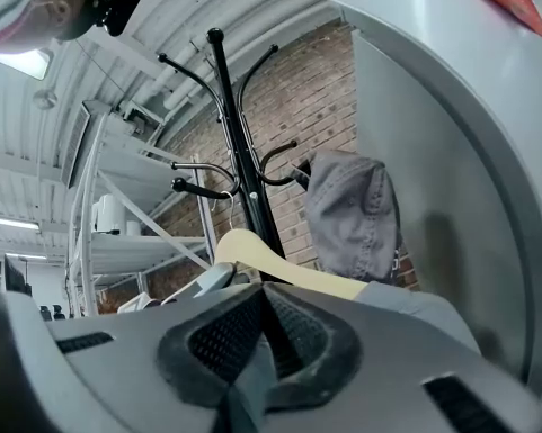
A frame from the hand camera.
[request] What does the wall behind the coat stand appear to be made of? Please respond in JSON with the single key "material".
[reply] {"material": "brick"}
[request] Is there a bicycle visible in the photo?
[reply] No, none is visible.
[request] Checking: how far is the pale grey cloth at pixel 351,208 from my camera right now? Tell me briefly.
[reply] Roughly 190 mm.
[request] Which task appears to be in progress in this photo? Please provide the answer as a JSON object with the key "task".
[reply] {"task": "handling clothing on a hanger at a coat stand"}
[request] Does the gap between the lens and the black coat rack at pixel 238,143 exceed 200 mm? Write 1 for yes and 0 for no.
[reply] 1
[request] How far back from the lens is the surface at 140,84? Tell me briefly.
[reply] Somewhere near 1060 mm.
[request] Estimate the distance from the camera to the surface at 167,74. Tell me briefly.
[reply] About 817 mm from the camera.
